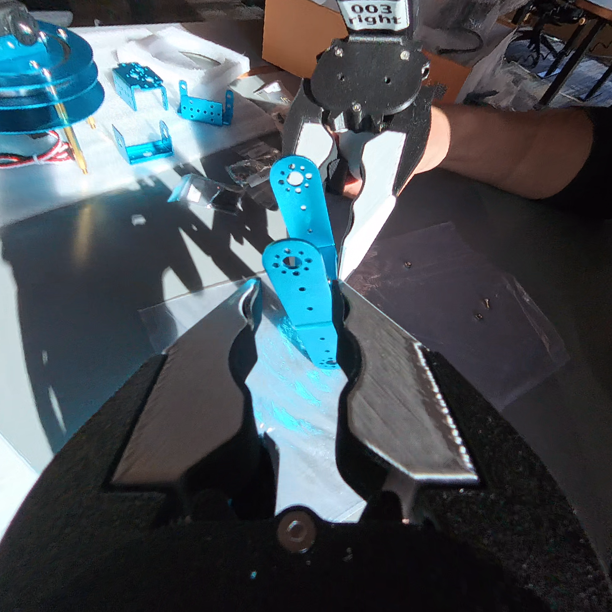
### What's the z-distance of point 372,70 from the camera?
8.7 in or so.

### Determine whether point 257,177 is positioned at a distance of less than 20 in from the camera.
yep

### From the camera's viewpoint, is point 582,96 closer in than point 384,359?
nope

### Work out whether point 355,62 or point 131,402 is the more distant one.
Probably point 355,62.

